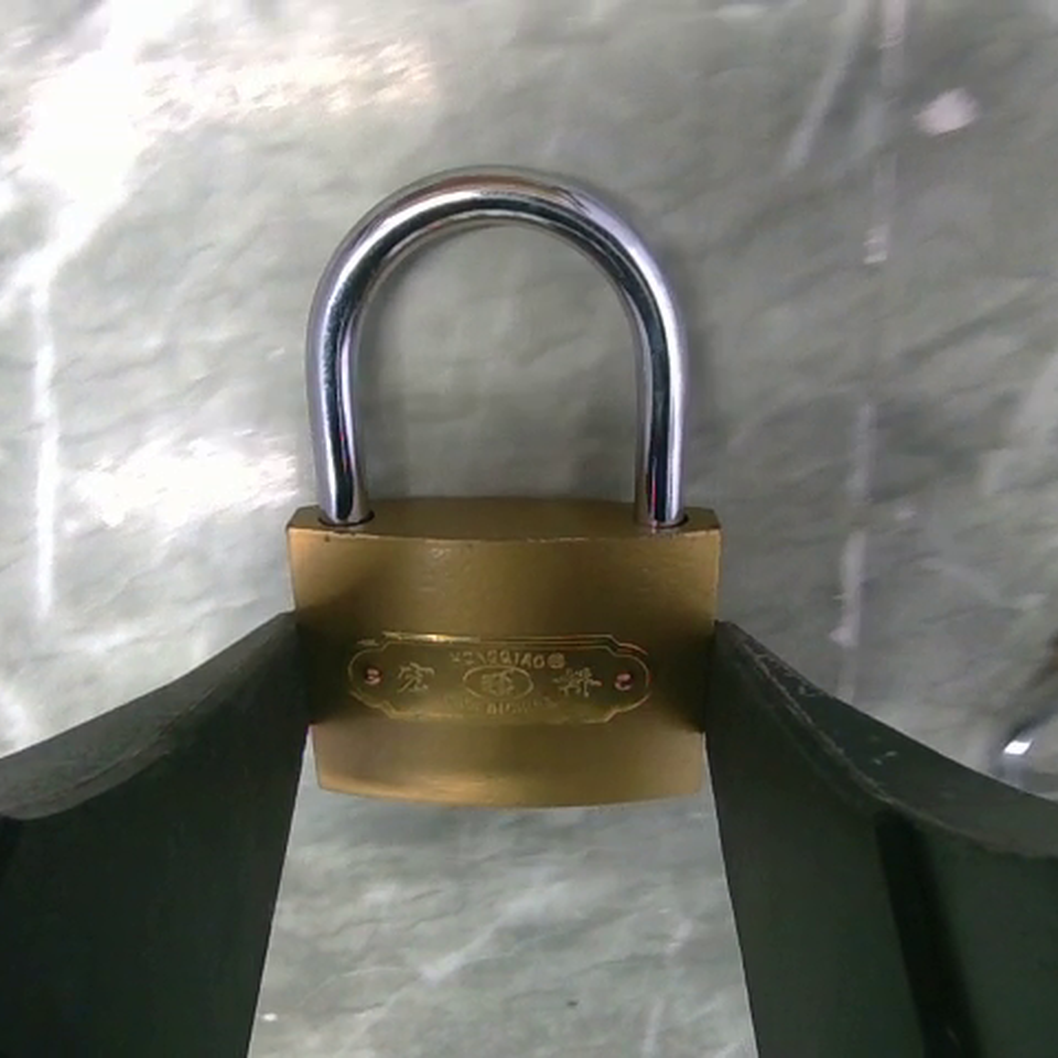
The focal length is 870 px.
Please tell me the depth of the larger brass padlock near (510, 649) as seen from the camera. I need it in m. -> 0.134 m.
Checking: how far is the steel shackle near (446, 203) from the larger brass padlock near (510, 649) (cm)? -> 6.6 cm.
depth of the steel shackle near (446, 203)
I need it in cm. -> 12.0 cm.
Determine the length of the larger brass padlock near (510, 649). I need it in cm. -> 9.9 cm.
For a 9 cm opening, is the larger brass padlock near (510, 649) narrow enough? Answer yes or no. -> Yes.
